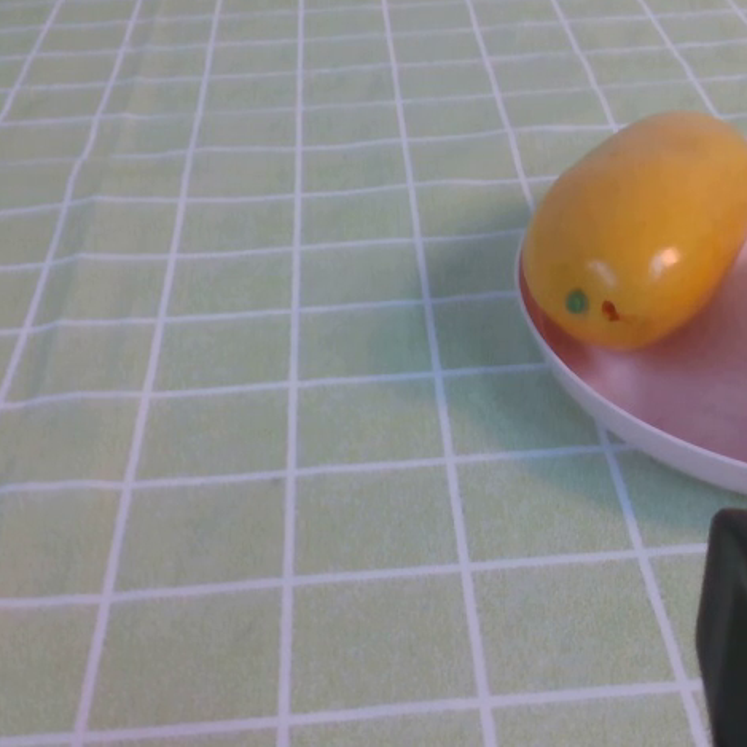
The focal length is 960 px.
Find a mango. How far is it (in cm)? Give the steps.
Position in the image: (642, 225)
Edge pixels: (565, 174), (722, 279)
Apparent size = √((722 − 565)² + (279 − 174)²) = 189 px
Real size ≈ 5.7 cm
Depth = focal length × real size ÷ apparent size = 960 × 5.7 ÷ 189 = 29.0 cm
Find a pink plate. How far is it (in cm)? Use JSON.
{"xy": [706, 389], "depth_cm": 30.1}
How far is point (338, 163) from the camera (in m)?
0.421
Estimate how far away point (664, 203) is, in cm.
27.4
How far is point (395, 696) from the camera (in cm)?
23.2
